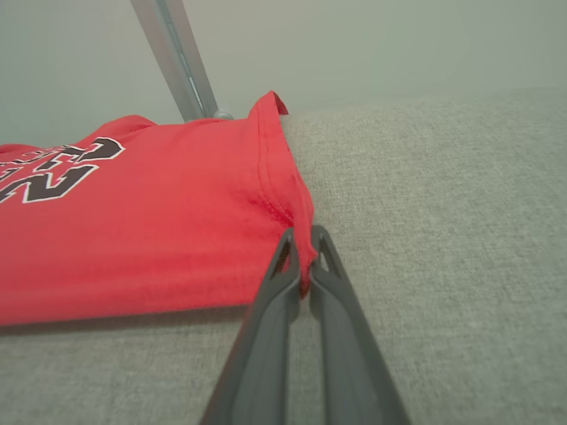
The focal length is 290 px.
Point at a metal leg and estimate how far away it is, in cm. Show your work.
Location: (176, 59)
Edge pixels: (159, 68), (198, 51)
Size in the image = √((198 − 159)² + (68 − 51)²) = 43 px
Real size ≈ 7.4 cm
Depth = focal length × real size ÷ size in the image = 290 × 7.4 ÷ 43 = 49.9 cm
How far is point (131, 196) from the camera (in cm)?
16.2
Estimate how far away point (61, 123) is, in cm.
56.1
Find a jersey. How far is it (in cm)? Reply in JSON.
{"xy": [93, 236], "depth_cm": 14.0}
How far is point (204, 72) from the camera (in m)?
0.511
